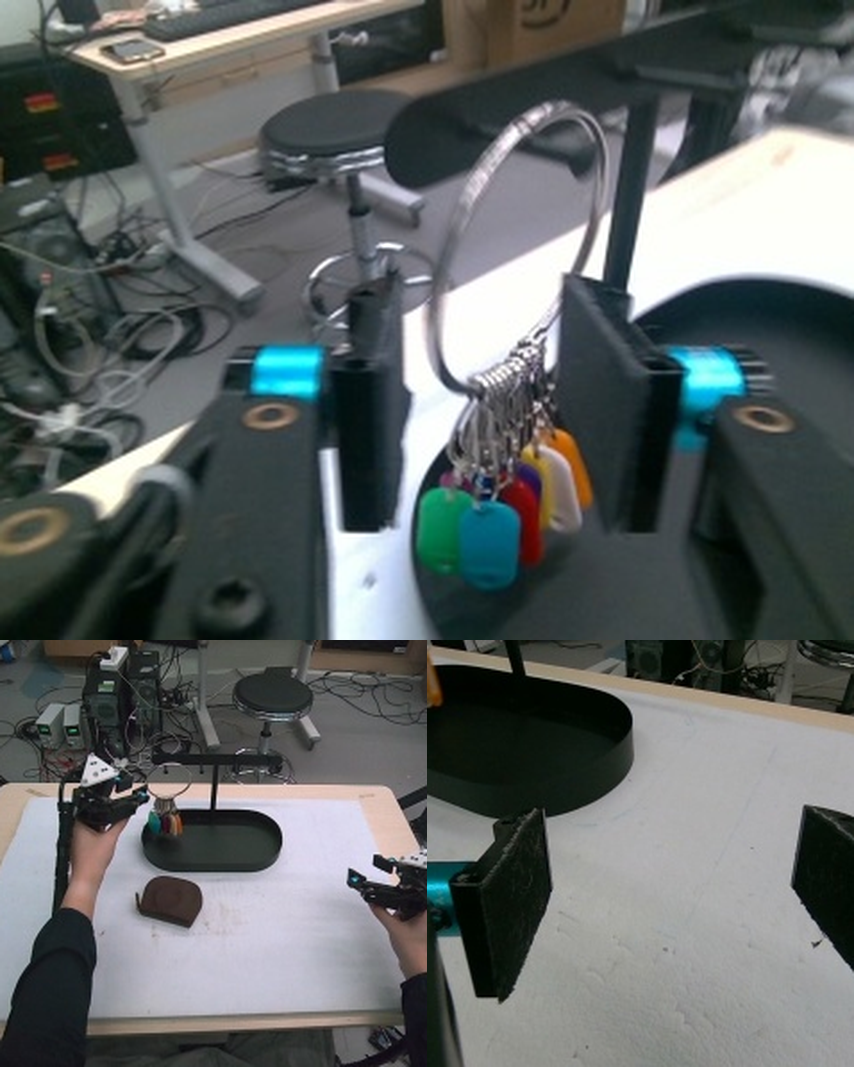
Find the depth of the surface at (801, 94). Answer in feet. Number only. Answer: 5.8
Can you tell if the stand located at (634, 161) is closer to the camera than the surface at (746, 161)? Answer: yep
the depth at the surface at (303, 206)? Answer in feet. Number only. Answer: 6.4
